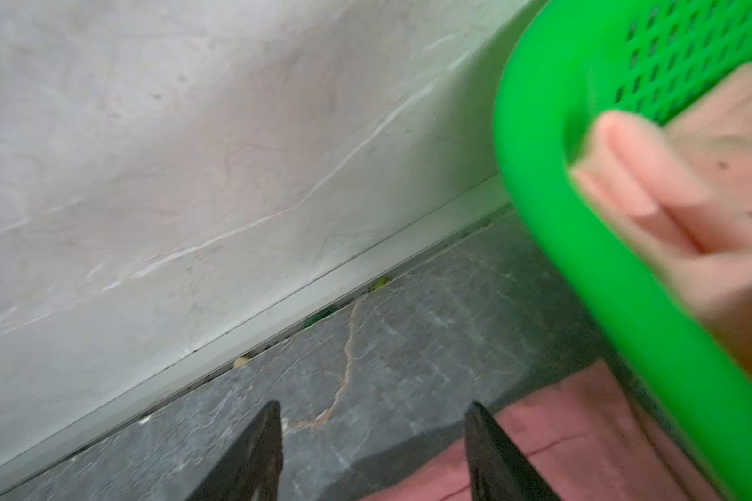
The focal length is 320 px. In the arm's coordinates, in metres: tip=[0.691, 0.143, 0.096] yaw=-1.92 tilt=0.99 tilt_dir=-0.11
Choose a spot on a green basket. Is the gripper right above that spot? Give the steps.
Green basket: pixel (649, 27)
Where the gripper would land: (424, 413)
Offset right in the picture ~ 0.107 m
Offset up in the picture ~ 0.112 m
Picture right, in the arm's axes = (cos(yaw), sin(yaw)) = (cos(-1.92), sin(-1.92)) = (-0.342, -0.940)
Picture up, in the arm's axes = (-sin(yaw), cos(yaw)) = (0.940, -0.342)
Move = offset right * picture right + offset up * picture up = 0.107 * (-0.342, -0.940) + 0.112 * (0.940, -0.342) = (0.069, -0.139) m
New position = tip + move = (0.691, 0.143) + (0.069, -0.139) = (0.760, 0.004) m
Length of the move = sqrt(0.069**2 + (-0.139)**2) = 0.155 m
Lined up (within 0.02 m)? 0.155 >= 0.02, so no
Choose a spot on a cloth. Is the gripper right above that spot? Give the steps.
Cloth: pixel (592, 441)
Where the gripper would land: (424, 413)
Offset right in the picture ~ 0.071 m
Offset up in the picture ~ -0.010 m
Picture right, in the arm's axes = (cos(yaw), sin(yaw)) = (cos(-1.92), sin(-1.92)) = (-0.342, -0.940)
Picture up, in the arm's axes = (-sin(yaw), cos(yaw)) = (0.940, -0.342)
Move = offset right * picture right + offset up * picture up = 0.071 * (-0.342, -0.940) + (-0.010) * (0.940, -0.342) = (-0.034, -0.063) m
New position = tip + move = (0.691, 0.143) + (-0.034, -0.063) = (0.657, 0.080) m
Length of the move = sqrt((-0.034)**2 + (-0.063)**2) = 0.072 m
Lined up (within 0.02 m)? 0.072 >= 0.02, so no
